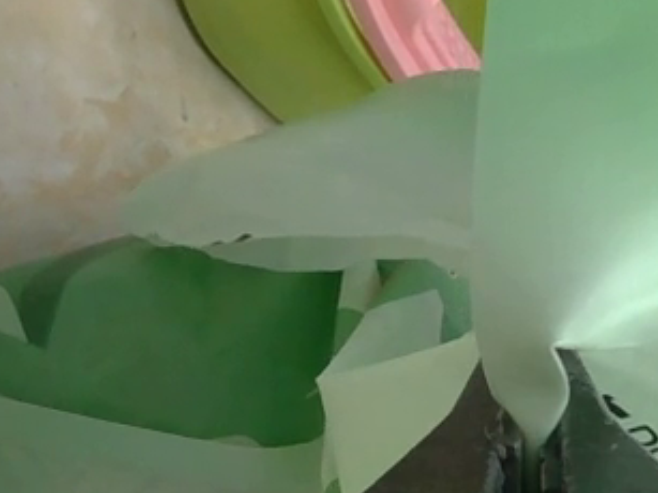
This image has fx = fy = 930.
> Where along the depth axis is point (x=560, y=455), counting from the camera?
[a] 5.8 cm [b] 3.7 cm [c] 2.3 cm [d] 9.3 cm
d
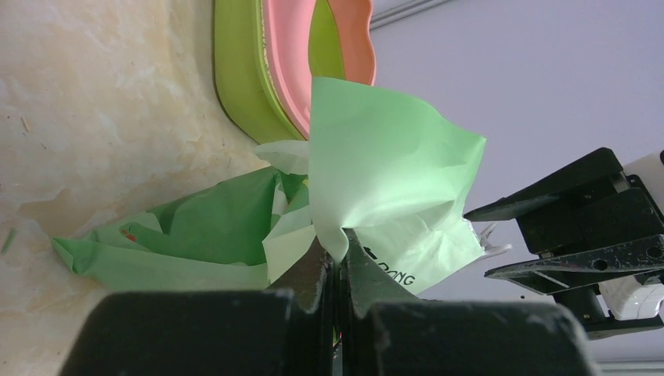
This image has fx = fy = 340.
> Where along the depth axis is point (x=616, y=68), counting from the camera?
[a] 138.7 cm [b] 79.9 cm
b
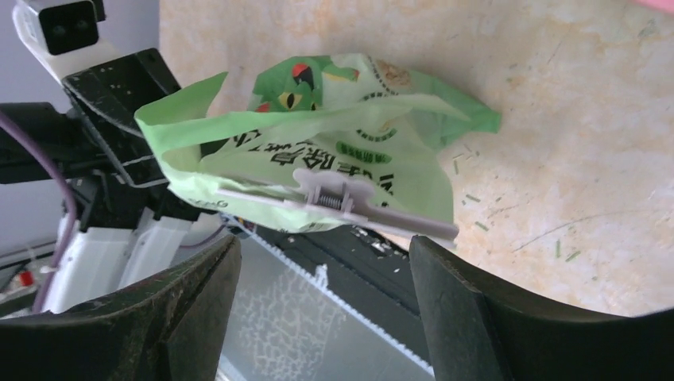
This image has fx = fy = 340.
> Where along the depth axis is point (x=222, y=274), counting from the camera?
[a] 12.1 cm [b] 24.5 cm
a
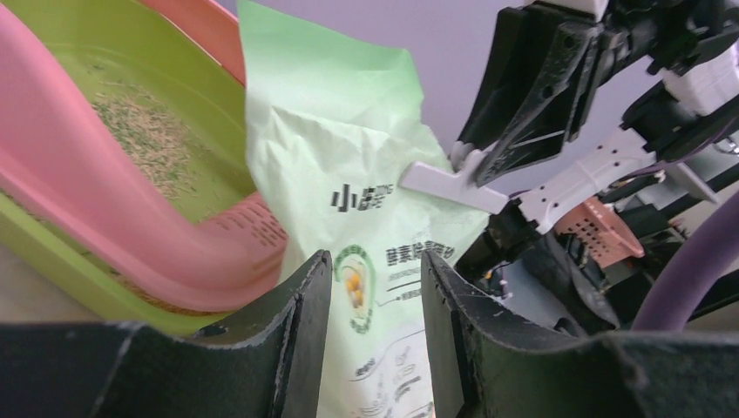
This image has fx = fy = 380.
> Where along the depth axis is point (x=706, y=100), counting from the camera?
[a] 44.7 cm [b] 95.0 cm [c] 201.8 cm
a
